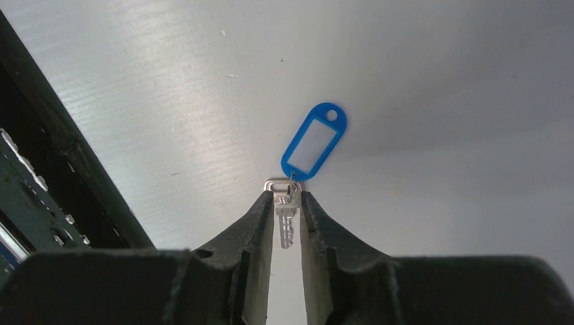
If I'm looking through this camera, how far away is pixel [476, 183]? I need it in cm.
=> 17.1 cm
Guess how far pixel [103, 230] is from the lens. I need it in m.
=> 0.202 m
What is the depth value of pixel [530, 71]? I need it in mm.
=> 143 mm
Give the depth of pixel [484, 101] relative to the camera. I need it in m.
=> 0.150 m
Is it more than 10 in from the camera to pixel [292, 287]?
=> no
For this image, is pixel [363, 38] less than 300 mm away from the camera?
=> yes
